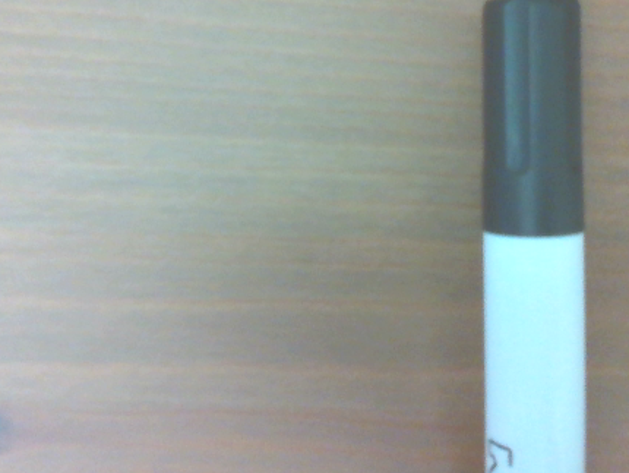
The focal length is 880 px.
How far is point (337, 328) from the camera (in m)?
0.163
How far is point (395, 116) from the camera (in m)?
0.160
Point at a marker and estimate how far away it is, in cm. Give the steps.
Pixel: (533, 177)
Edges: (485, 247), (583, 246)
Size in pixels = sqrt((583 - 485)^2 + (247 - 246)^2) = 98 px
True size: about 1.6 cm
Distance from the camera = focal length * true size / size in pixels = 880 * 1.6 / 98 = 14.4 cm
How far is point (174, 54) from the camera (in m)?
0.157
